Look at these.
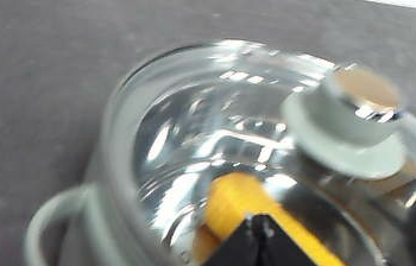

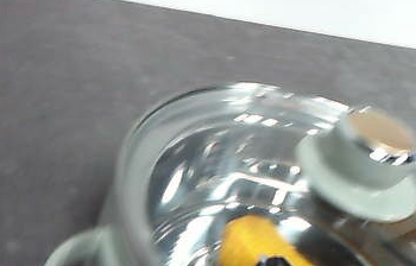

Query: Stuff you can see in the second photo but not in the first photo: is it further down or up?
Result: up
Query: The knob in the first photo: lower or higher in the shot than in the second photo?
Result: higher
